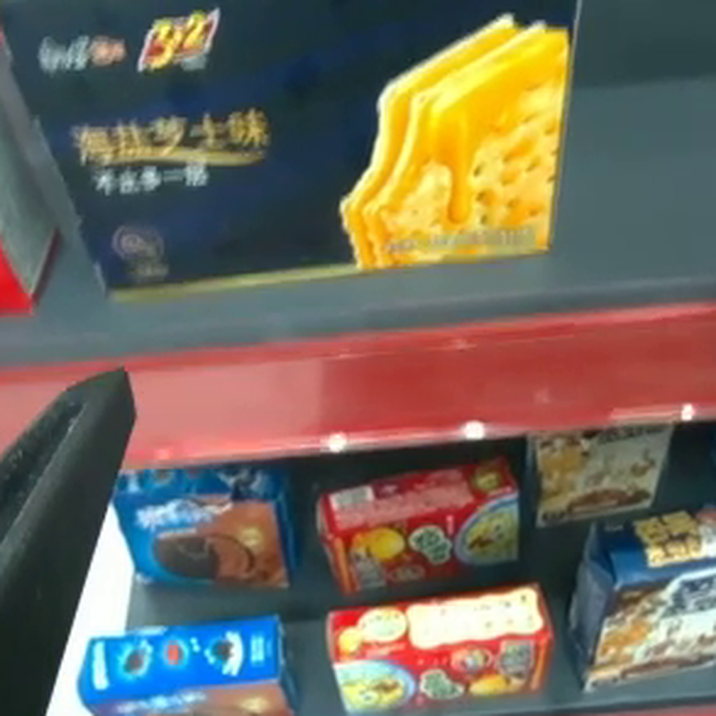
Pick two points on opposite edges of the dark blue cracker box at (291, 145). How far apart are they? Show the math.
Physical span ≈ 15.4 cm
Edge pixels: (47, 145), (560, 145)
Span in the image = 560 - 47 = 513 px
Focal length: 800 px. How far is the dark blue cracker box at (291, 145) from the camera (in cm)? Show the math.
Distance = focal length * physical span / span in the image = 800 * 15.4 / 513 = 24.0 cm
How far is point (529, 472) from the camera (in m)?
0.590
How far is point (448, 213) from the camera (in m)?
0.256
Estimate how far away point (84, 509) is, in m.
0.109
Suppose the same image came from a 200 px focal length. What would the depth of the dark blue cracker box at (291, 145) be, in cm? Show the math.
Distance = focal length * physical span / span in the image = 200 * 15.4 / 513 = 6.0 cm
